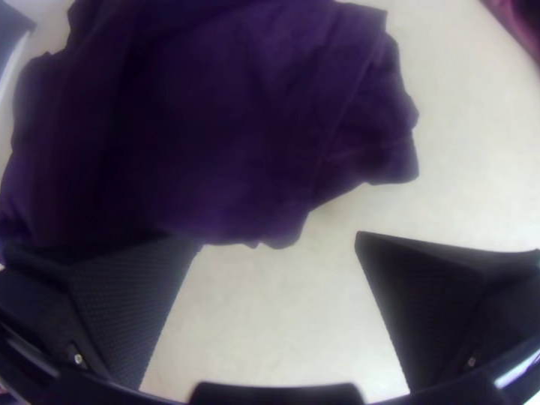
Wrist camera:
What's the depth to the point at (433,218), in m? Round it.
Maybe 0.12 metres.
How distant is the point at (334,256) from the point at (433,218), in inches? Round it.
Looks like 2 inches.
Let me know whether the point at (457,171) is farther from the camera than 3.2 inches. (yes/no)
Yes.
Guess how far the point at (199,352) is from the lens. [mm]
149 millimetres, roughly.
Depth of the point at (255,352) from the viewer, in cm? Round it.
Approximately 14 centimetres.
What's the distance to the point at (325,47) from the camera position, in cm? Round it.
About 12 centimetres from the camera.
